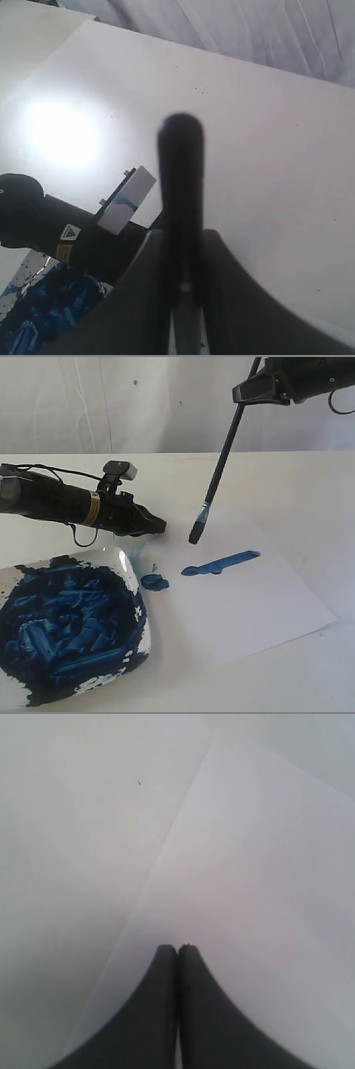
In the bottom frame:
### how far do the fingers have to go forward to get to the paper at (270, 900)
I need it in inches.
1.9 inches

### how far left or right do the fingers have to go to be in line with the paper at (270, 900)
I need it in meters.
right 0.042 meters

